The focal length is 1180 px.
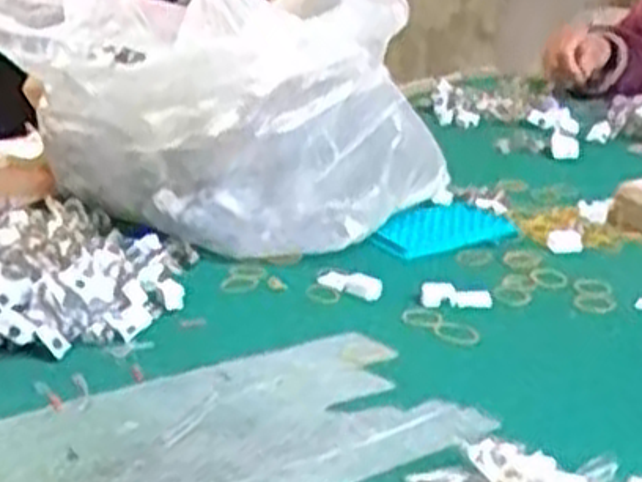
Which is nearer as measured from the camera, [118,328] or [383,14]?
[118,328]

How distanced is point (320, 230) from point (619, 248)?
0.270 metres

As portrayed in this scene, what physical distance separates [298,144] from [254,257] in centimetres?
11.6

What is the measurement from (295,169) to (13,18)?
0.284 metres

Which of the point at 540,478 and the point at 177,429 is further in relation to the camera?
the point at 177,429

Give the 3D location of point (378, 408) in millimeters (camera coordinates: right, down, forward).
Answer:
(38, 111, 780)

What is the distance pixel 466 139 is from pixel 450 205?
0.913 ft

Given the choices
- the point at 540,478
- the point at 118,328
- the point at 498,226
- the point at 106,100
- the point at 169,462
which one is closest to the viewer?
the point at 540,478

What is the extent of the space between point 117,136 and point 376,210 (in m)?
0.238

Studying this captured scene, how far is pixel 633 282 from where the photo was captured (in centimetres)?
100.6

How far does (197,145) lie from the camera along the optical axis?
100.2 cm

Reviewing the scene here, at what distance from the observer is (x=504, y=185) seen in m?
1.228

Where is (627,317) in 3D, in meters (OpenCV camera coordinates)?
(0.238, 0.060, 0.934)

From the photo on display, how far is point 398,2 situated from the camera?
1013 mm

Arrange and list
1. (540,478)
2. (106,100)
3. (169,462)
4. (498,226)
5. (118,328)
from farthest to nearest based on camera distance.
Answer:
(498,226)
(106,100)
(118,328)
(169,462)
(540,478)

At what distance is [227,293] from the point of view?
966 mm

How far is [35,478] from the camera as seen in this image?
27.45 inches

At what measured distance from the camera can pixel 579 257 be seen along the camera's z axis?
41.18 inches

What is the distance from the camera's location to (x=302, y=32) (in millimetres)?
907

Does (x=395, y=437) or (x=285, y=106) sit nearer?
(x=395, y=437)

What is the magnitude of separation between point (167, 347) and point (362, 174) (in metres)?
0.263

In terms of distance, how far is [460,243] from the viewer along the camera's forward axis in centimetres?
106.6

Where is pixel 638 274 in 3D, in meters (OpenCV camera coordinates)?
(0.269, 0.029, 1.021)
